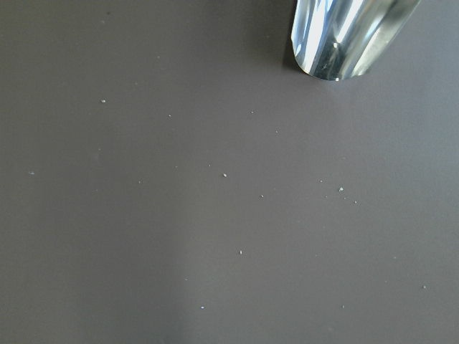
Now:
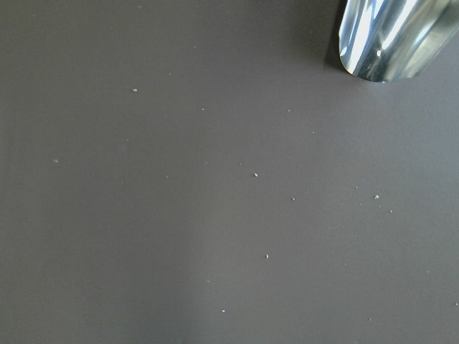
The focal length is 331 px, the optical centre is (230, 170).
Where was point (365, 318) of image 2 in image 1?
[338, 306]
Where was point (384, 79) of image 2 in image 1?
[340, 75]
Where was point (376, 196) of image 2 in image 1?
[341, 189]
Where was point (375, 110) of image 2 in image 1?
[333, 107]
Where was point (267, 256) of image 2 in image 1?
[240, 252]
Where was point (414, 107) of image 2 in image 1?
[371, 102]
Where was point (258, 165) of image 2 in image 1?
[226, 165]
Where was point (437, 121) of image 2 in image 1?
[393, 114]
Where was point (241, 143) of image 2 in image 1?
[208, 146]
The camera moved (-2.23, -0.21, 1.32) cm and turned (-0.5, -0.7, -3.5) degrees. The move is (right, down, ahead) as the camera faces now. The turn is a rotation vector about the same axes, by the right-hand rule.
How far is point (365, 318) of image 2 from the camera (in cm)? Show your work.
Same point in image 1: (338, 306)
Lens distortion: small
Without the rotation = (338, 306) rotated by (0.5, 0.7, 3.5) degrees = (334, 310)
Shift in x = 334 − 365 = -31 px
Pixels from centre = 334 − 230 = 104 px
Depth = (focal length × move right − pixels from centre × move ahead) / shift = (331 × (-2.23) − 104 × 1.32) / (-31) = (-738.13 − 137.28) / (-31) = -875.41 / (-31) = 28.2 cm
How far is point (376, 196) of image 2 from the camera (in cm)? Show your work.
Same point in image 1: (341, 189)
Lens distortion: small
Without the rotation = (341, 189) rotated by (0.5, 0.7, 3.5) degrees = (344, 193)
Shift in x = 344 − 376 = -32 px
Pixels from centre = 344 − 230 = 114 px
Depth = (focal length × move right − pixels from centre × move ahead) / shift = (331 × (-2.23) − 114 × 1.32) / (-32) = (-738.13 − 150.48) / (-32) = -888.61 / (-32) = 27.8 cm
